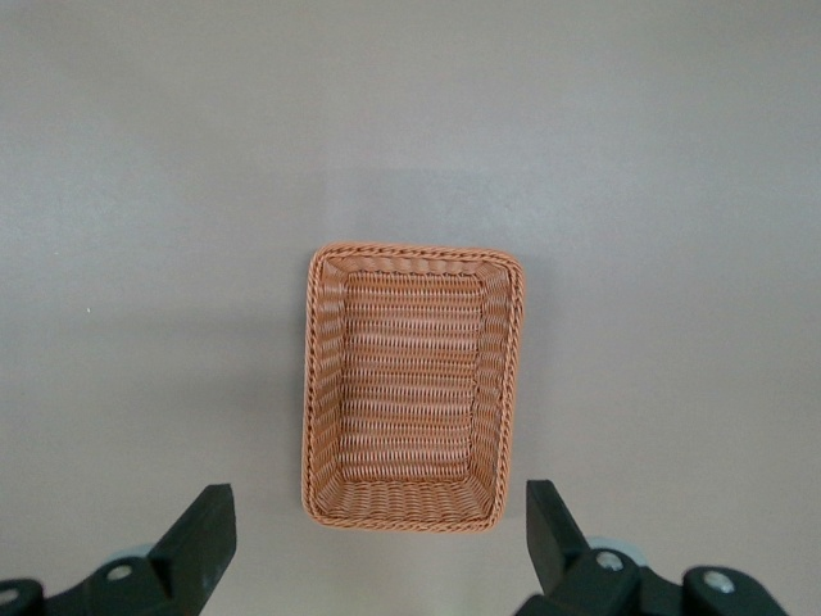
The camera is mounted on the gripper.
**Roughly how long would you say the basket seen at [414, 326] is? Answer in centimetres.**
I'd guess 33.7 cm.

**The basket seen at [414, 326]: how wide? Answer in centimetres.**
About 23.9 cm, judging by the image.

